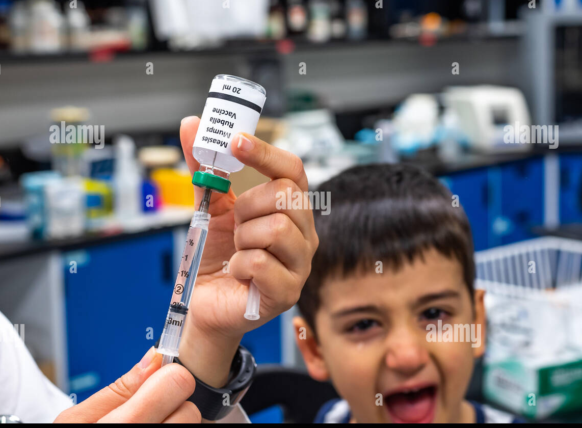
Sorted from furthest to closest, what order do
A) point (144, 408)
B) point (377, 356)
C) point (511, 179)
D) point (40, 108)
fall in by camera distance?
point (511, 179) > point (40, 108) > point (377, 356) > point (144, 408)

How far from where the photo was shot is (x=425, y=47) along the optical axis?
4.18 meters

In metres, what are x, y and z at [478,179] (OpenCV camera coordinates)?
(0.77, -0.14, 3.16)

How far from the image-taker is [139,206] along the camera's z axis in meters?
2.29

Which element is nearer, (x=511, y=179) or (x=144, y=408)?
(x=144, y=408)

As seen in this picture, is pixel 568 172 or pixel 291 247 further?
pixel 568 172

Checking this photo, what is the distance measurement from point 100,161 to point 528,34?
2.44 m

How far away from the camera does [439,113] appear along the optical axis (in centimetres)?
391

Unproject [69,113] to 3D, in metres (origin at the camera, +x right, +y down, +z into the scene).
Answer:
(-0.62, -0.28, 2.19)

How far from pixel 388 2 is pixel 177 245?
2.08m

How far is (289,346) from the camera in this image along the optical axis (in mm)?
2307

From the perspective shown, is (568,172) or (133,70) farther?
(568,172)

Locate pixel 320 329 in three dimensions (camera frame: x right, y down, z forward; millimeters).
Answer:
(36, 141, 945)

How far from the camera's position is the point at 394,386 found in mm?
853

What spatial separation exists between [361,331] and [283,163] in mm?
412

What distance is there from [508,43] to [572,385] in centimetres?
370

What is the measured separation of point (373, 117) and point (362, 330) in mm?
2875

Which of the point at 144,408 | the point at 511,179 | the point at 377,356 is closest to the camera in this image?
the point at 144,408

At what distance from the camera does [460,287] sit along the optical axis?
2.91ft

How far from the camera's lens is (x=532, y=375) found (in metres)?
1.05

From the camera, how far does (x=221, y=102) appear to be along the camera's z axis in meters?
0.50

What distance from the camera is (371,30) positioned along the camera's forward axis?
371 cm

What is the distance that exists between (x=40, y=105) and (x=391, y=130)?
1.29 m
